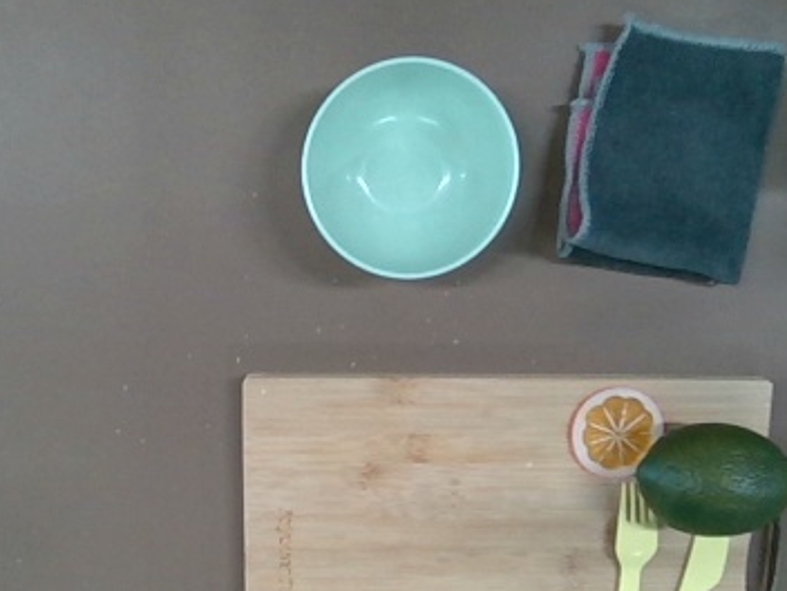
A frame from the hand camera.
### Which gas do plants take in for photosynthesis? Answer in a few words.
Carbon dioxide

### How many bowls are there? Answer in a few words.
Just one bowl

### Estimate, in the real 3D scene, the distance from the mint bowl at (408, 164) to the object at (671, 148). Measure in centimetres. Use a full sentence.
Measured point to point, the mint bowl at (408, 164) and the object at (671, 148) are 15.4 centimeters apart.

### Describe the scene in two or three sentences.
A mint green bowl and some folded cloth, dark teal on top with pink showing at the side, sit on a grey-brown surface. Below them is a wooden cutting board holding a citrus slice, a dark green fruit, a pale yellow fork and another pale yellow utensil.

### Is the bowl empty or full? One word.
Empty

